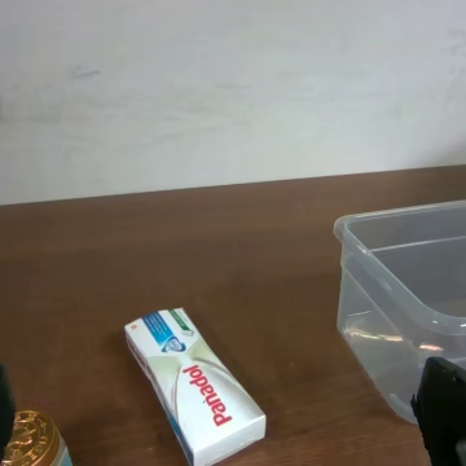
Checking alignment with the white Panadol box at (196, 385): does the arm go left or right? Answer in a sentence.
To grasp the white Panadol box at (196, 385), the jaws have to slide left.
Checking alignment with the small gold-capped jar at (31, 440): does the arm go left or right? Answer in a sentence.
To grasp the small gold-capped jar at (31, 440), the jaws have to slide left.
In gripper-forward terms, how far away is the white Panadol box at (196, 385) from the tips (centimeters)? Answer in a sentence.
The approach-axis offset between the TCP and the white Panadol box at (196, 385) is 13.2 centimeters.
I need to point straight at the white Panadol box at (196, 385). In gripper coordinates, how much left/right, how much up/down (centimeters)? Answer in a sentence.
In the gripper's frame, pointing the fingers straight at the white Panadol box at (196, 385) calls for a shift of 1.4 centimeters left and 13.7 centimeters down.
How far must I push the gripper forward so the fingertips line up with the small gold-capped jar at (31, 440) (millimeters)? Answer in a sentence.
Along the tool axis, the small gold-capped jar at (31, 440) sits beyond the tool tip by 73 millimeters.
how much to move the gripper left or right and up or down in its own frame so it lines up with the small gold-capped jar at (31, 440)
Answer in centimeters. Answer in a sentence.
The sideways and vertical offset from the gripper's axis to the small gold-capped jar at (31, 440) is 9.5 centimeters left and 11.6 centimeters down.
